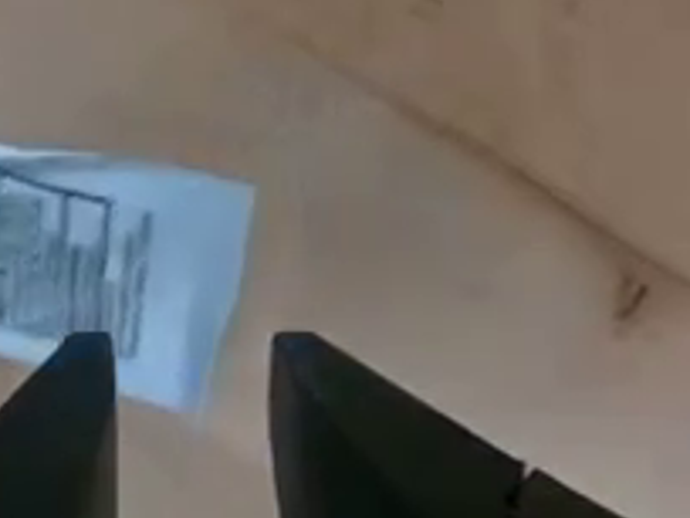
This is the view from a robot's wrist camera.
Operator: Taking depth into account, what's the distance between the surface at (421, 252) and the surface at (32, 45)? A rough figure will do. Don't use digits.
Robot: Four centimetres
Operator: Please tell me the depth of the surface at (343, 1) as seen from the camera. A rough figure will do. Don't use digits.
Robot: Ten centimetres
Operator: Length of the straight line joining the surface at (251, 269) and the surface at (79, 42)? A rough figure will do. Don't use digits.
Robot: Three centimetres
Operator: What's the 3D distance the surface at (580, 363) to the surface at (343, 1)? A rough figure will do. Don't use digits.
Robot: Four centimetres
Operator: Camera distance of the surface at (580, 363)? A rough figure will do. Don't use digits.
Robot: Twelve centimetres
